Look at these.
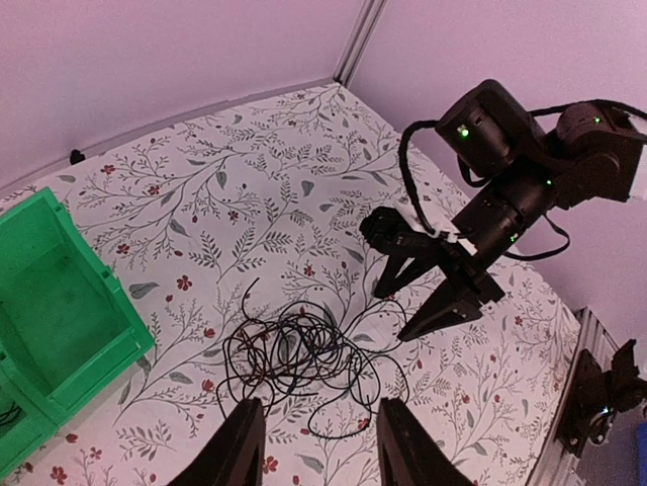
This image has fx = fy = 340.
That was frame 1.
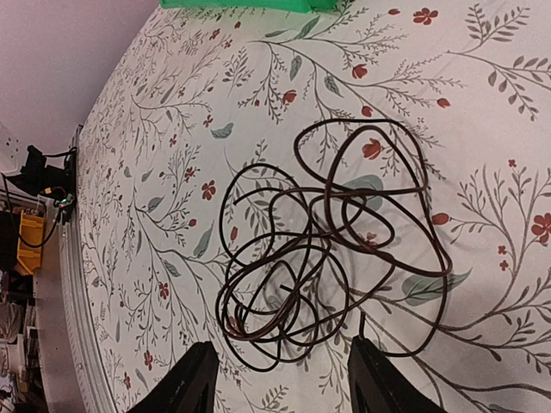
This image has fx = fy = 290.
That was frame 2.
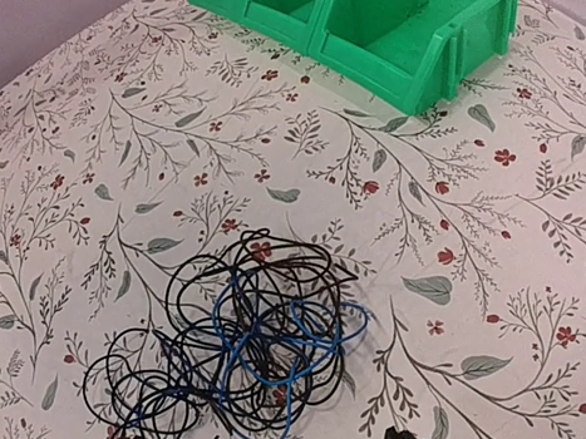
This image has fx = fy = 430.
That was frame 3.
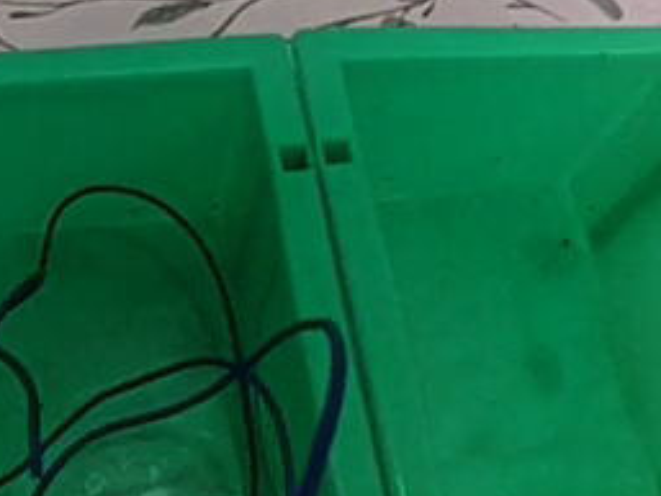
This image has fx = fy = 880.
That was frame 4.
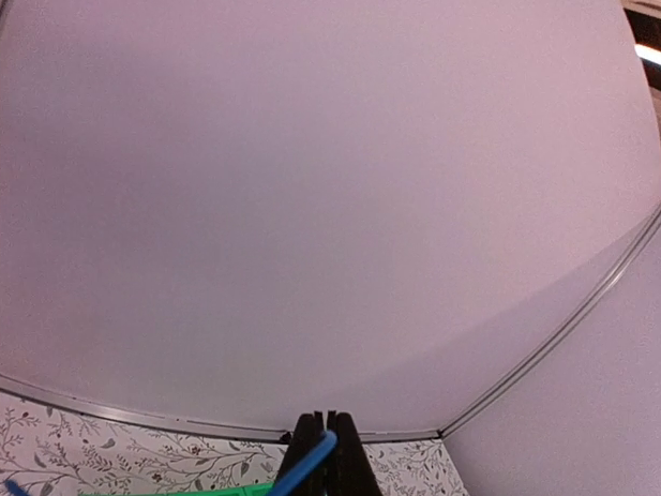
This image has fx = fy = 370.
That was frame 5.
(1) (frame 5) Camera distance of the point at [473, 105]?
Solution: Its depth is about 14.3 in.
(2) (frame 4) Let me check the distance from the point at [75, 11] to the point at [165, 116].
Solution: roughly 4.4 in
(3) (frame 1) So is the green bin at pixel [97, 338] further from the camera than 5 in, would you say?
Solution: Yes
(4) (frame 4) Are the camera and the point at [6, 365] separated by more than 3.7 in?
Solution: Yes
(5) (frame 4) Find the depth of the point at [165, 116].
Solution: 8.2 in.
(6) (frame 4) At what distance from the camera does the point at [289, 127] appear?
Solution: It's about 7.7 in away.
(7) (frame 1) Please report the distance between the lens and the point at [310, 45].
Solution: 23.1 in, roughly.
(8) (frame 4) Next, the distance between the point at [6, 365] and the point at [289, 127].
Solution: It's about 4.3 in.
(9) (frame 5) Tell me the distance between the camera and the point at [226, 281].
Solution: 16.4 in, roughly.
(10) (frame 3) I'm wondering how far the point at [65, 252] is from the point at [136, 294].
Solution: ~3.9 in
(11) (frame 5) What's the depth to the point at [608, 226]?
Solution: Looks like 24.4 in.
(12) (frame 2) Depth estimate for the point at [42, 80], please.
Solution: The point at [42, 80] sits about 20.8 in away.
